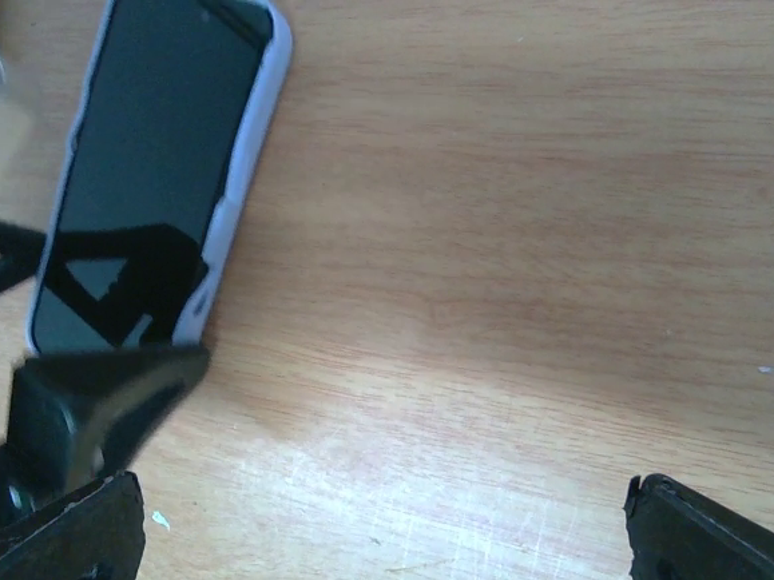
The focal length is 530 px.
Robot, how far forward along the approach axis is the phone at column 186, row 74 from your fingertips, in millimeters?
127 mm
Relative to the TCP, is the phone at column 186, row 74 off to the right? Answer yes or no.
no
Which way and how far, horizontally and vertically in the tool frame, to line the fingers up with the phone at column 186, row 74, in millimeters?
left 69 mm / up 69 mm
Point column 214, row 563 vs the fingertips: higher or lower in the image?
lower
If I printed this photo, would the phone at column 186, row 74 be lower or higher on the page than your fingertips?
higher
